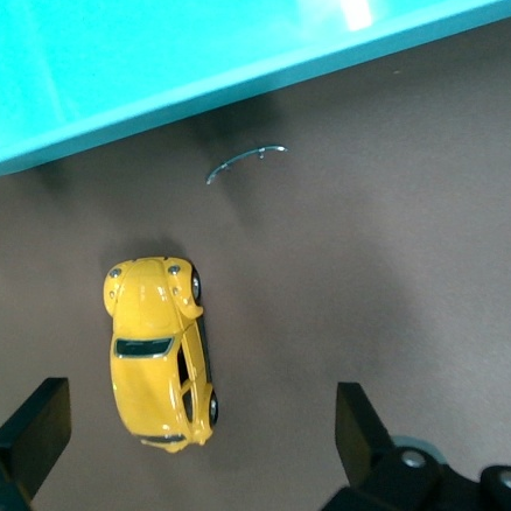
Operator: I'm wondering whether the yellow beetle car is less wide than 0.1 m.
Options: Yes | No
Robot: Yes
Operator: If you measured straight from the yellow beetle car near [162, 383] to the turquoise bin near [4, 62] with a ruler, what would you get?
Options: 0.039 m | 0.393 m | 0.084 m | 0.182 m
Robot: 0.182 m
Operator: In the real world, how long is the yellow beetle car?
Options: 0.211 m | 0.148 m | 0.103 m | 0.072 m
Robot: 0.103 m
